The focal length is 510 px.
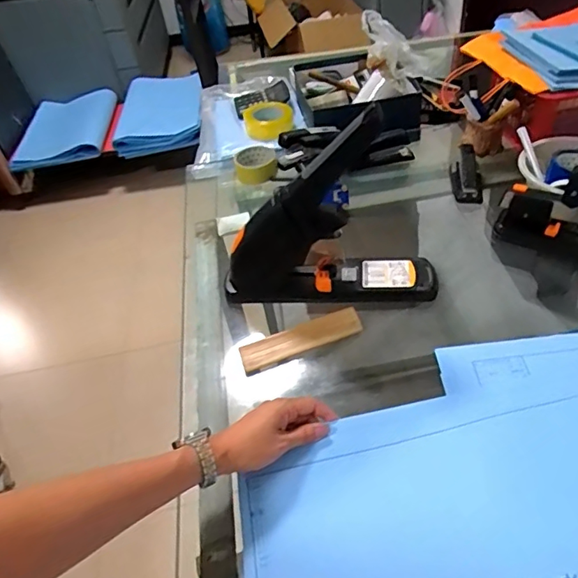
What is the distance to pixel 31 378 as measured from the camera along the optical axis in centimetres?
201.7

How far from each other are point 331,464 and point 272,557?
11.0 centimetres

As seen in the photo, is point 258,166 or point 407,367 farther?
point 407,367

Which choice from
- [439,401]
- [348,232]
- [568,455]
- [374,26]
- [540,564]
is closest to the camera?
[540,564]

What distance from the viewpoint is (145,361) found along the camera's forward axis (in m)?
1.978

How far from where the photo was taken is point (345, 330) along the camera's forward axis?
0.728m

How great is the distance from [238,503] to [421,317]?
1256mm

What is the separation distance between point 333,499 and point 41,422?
1.685m

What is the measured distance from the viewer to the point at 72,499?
0.447 m

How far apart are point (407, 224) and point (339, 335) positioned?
0.859m

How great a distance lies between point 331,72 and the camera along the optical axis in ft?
4.290

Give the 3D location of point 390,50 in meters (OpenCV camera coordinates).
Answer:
(0.248, -0.586, 1.189)

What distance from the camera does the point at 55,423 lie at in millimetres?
1952

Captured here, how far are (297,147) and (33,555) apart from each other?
2.748ft

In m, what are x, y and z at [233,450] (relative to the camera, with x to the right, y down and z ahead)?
(-0.056, 0.168, 0.557)

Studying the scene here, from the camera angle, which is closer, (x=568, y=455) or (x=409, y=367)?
(x=568, y=455)

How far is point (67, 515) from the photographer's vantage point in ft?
1.453

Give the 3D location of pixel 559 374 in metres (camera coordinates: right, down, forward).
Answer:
(0.346, 0.110, 0.628)

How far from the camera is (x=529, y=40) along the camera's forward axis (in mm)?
973

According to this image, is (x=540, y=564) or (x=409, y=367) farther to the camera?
(x=409, y=367)

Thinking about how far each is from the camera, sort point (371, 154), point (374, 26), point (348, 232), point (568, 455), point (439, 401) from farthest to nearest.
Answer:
point (348, 232) > point (374, 26) > point (371, 154) > point (439, 401) > point (568, 455)

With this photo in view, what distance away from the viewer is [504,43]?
0.986 m

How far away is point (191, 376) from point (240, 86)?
0.971 metres
